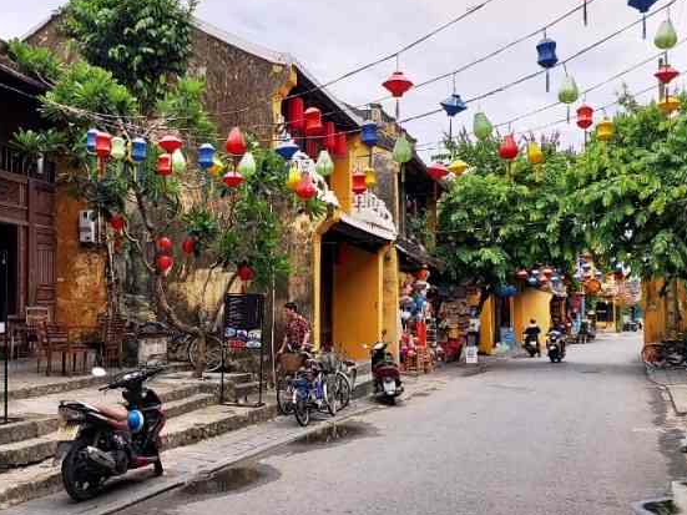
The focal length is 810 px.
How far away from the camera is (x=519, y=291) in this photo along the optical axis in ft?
114

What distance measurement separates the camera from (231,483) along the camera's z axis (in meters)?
8.18

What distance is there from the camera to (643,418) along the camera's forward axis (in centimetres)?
1377

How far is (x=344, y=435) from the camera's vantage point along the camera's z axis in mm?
11573

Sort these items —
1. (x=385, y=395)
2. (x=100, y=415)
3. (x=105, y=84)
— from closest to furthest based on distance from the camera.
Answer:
(x=100, y=415)
(x=105, y=84)
(x=385, y=395)

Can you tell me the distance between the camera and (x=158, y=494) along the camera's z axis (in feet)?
25.1

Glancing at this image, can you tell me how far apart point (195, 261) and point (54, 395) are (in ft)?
22.6

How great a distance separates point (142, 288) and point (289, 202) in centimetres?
430

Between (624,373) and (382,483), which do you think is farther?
(624,373)

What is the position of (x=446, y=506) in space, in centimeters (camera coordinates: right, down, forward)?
(87, 214, 718)

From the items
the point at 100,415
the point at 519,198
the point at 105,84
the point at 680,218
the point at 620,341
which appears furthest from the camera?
the point at 620,341

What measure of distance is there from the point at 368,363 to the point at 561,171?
10.2 m

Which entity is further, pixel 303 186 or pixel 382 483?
pixel 303 186

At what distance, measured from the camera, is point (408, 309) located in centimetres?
2383

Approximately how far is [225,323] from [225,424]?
8.49 ft

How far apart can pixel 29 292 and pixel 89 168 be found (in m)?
2.55

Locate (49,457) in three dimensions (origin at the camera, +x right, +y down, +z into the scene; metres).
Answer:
(-2.99, 2.02, 8.06)

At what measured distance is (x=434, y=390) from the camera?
1835 centimetres

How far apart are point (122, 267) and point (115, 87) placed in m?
4.07

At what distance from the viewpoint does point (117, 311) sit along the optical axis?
14.7m

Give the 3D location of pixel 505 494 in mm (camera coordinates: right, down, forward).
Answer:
(1466, 2168, 7701)

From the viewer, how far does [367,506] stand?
713 centimetres

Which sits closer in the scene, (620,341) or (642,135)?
(642,135)
